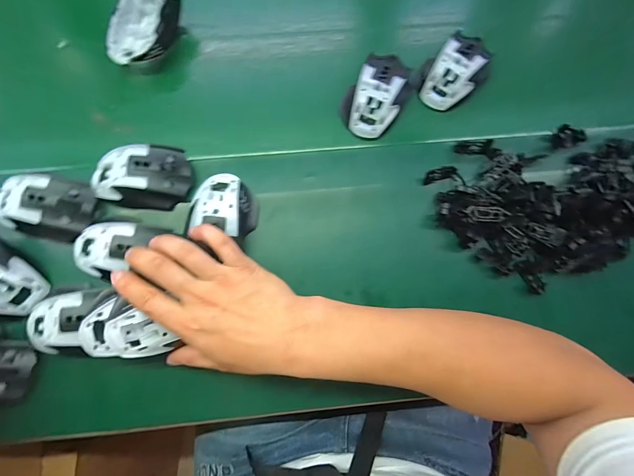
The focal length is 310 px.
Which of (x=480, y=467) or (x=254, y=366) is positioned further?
(x=480, y=467)

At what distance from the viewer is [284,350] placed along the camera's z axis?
0.254 metres

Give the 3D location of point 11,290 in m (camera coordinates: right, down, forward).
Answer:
(-0.328, 0.057, 0.327)

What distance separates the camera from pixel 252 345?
0.256 meters

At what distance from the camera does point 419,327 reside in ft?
0.844

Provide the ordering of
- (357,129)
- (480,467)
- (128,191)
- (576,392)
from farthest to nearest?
(480,467) > (357,129) > (128,191) > (576,392)

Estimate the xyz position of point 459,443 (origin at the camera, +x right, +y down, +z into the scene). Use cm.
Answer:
(19.7, 28.5, 42.3)

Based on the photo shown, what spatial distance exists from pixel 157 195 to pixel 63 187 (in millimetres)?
100

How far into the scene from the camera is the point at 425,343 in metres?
0.251

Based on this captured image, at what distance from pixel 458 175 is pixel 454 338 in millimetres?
205

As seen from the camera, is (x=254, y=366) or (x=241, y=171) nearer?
(x=254, y=366)

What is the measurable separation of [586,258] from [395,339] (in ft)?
0.890

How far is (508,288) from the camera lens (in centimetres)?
36.0

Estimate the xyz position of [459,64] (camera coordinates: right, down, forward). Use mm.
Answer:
(177, -215, 379)

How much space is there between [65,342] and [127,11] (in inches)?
15.88

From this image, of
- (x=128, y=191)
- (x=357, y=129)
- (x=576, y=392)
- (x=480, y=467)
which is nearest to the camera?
(x=576, y=392)

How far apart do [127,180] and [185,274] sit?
15.7cm

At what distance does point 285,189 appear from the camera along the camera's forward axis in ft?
1.232

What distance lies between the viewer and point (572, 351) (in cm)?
25.7

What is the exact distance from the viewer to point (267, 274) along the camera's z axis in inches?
11.40

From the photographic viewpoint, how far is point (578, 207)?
0.354 metres

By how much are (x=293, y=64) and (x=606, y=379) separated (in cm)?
47.2

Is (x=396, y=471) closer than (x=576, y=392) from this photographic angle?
No
